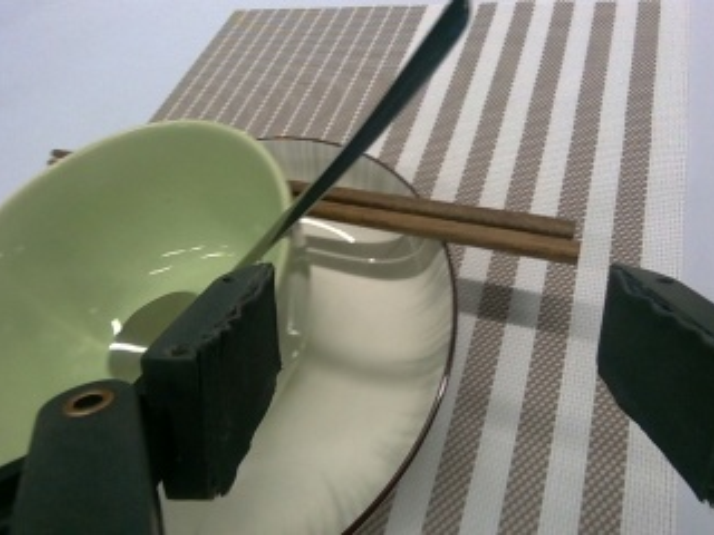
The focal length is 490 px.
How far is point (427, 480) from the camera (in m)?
0.16
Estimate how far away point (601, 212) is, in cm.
20.2
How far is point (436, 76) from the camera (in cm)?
27.1
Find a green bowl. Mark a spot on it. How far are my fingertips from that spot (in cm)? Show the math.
Where the fingertips would meet: pixel (433, 294), depth ≈ 11.2 cm
Green bowl: pixel (139, 217), depth ≈ 19.2 cm
Ahead = object depth - fingertip depth = 19.2 - 11.2 = 8.0 cm
Right of the fingertips ≈ -11.0 cm
Down from the fingertips ≈ -2.6 cm
Total distance = √(ahead² + right² + down²) = √(8.0² + (-11.0)² + (-2.6)²) = 13.8 cm
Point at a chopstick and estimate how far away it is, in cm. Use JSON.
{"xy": [527, 235], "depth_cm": 15.9}
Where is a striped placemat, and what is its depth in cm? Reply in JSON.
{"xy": [541, 130], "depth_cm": 23.3}
